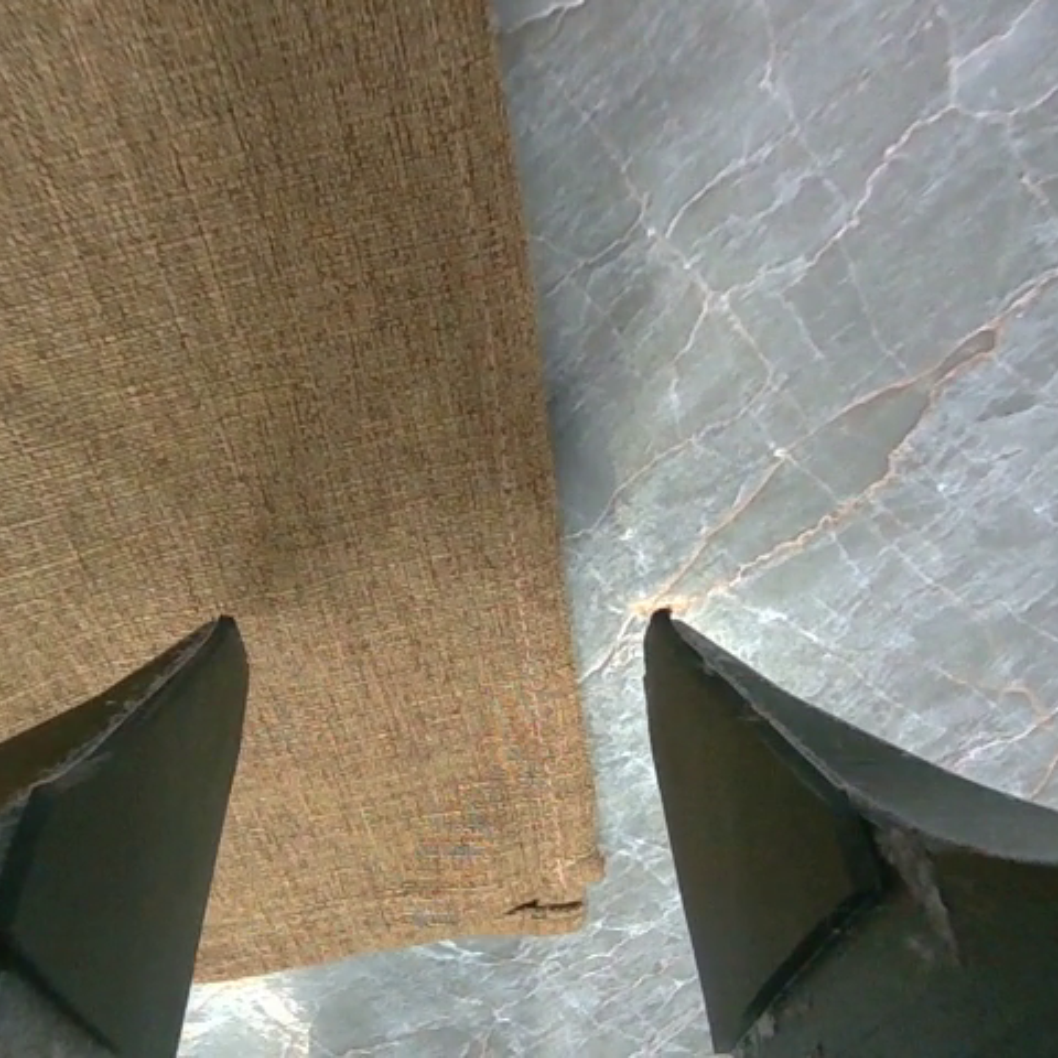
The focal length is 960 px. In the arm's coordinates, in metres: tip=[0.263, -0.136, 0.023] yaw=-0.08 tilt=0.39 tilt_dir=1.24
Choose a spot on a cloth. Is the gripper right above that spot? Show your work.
Cloth: at (34, 369)
Spot straight below the gripper: (434, 578)
Error right in the picture ≈ -0.058 m
Error up in the picture ≈ 0.039 m
Picture right, in the arm's axes = (cos(yaw), sin(yaw)) = (cos(-0.08), sin(-0.08)) = (0.997, -0.080)
Picture up, in the arm's axes = (-sin(yaw), cos(yaw)) = (0.080, 0.997)
Move = error right × picture right + error up × picture up = -0.058 × (0.997, -0.080) + 0.039 × (0.080, 0.997) = (-0.055, 0.044) m
Goal = tip + move = (0.263, -0.136) + (-0.055, 0.044) = (0.208, -0.092) m
Distance to move = √((-0.055)² + 0.044²) = 0.070 m
Lined up (within 0.02 m)? 0.070 ≥ 0.02, so no
